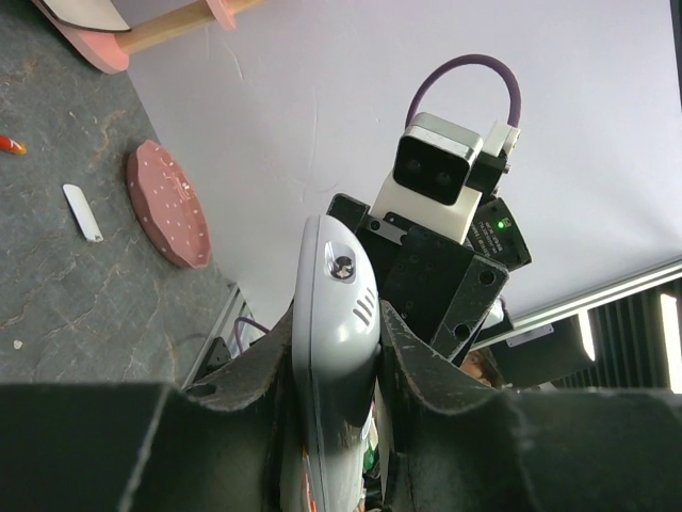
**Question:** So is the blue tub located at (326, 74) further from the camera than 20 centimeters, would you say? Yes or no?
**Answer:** Blue tub not found

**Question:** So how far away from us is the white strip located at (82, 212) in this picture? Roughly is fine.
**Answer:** 41 centimeters

